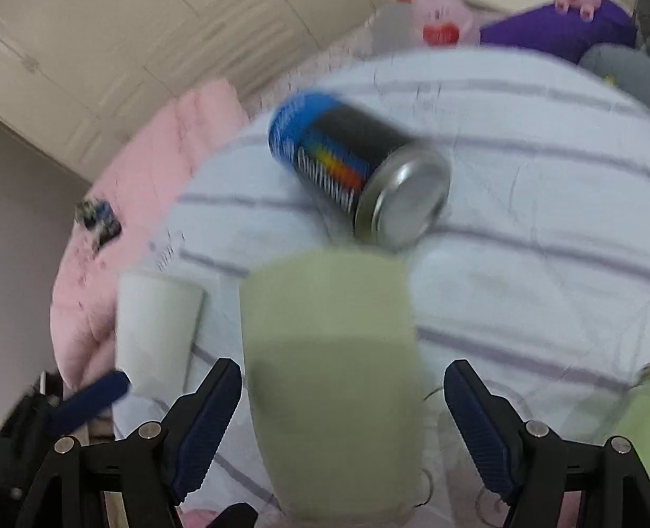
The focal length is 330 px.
- estimated depth of the point at (504, 293): 14.4 cm.
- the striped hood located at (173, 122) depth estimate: No striped hood in view.
- direct distance the cup located at (331, 373)–the point at (361, 51): 129.6 cm.
